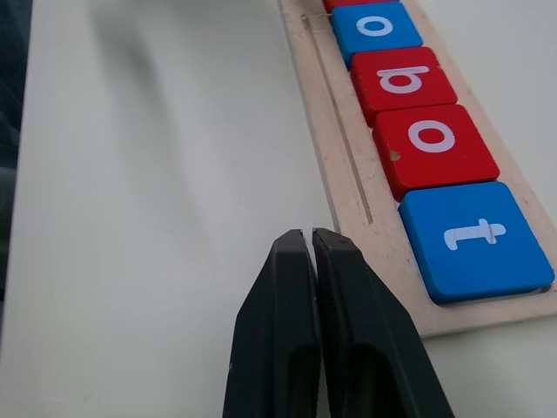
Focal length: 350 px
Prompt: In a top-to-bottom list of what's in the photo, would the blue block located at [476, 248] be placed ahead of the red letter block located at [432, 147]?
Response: no

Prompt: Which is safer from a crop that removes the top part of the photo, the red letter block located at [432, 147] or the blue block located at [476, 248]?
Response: the blue block

